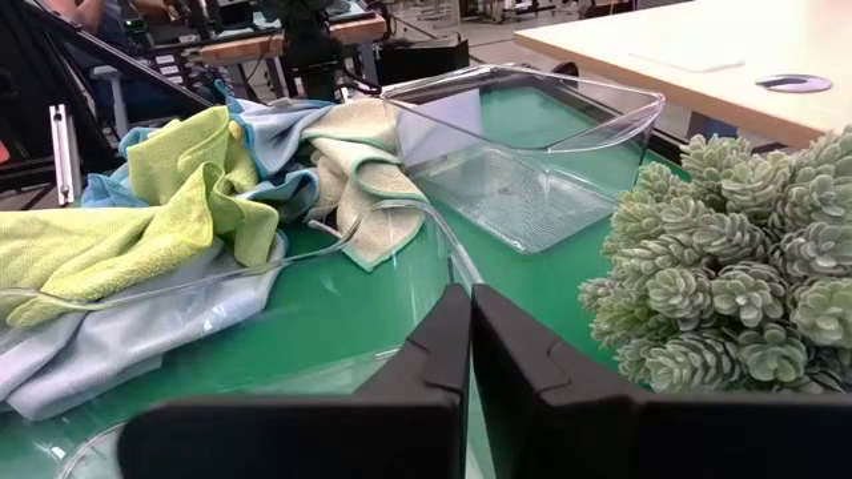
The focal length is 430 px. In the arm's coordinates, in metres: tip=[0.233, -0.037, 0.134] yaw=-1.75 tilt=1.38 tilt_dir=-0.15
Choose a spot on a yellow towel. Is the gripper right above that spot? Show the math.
Yellow towel: at (77, 253)
Spot straight below the gripper: below the picture
Offset right in the picture: about -0.293 m
Offset up in the picture: about 0.193 m
Picture right, in the arm's axes = (cos(yaw), sin(yaw)) = (cos(-1.75), sin(-1.75)) = (-0.178, -0.984)
Picture up, in the arm's axes = (-sin(yaw), cos(yaw)) = (0.984, -0.178)
Move = offset right * picture right + offset up * picture up = -0.293 * (-0.178, -0.984) + 0.193 * (0.984, -0.178) = (0.242, 0.254) m
New position = tip + move = (0.233, -0.037) + (0.242, 0.254) = (0.475, 0.217) m
Distance to move = sqrt(0.242^2 + 0.254^2) = 0.351 m
Lined up (within 0.02 m)? 0.351 >= 0.02, so no
